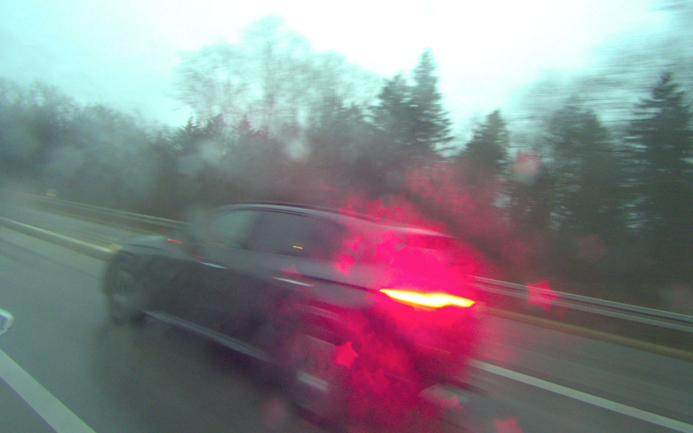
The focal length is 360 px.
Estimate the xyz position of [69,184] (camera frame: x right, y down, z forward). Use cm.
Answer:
(-1671, -243, 2133)

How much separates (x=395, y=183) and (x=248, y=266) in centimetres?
3363

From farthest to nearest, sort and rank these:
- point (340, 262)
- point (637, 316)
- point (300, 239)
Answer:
point (637, 316)
point (300, 239)
point (340, 262)

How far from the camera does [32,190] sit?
70.4 feet

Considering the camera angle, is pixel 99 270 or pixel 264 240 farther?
pixel 99 270

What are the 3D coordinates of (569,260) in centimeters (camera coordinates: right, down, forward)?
(762, 115, 1226)

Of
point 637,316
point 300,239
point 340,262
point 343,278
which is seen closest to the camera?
point 343,278

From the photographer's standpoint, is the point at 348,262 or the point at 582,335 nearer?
the point at 348,262

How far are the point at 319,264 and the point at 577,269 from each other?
1228cm

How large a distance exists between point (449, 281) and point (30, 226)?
15.7 metres

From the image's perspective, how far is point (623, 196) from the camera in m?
17.9

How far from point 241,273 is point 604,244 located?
1151 inches

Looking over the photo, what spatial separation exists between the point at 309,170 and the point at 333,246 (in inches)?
1366

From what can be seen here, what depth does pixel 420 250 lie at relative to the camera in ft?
8.33

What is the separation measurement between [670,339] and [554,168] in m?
21.7

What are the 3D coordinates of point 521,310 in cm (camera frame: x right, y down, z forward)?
(599, 281, 1234)

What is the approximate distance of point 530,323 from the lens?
26.2 ft

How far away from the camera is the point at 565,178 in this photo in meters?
29.5

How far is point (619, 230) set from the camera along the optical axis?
2559 cm

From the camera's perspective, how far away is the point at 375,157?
6732cm

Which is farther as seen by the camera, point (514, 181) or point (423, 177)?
point (423, 177)

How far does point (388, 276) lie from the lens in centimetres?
247

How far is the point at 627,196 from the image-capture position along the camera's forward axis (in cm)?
1695
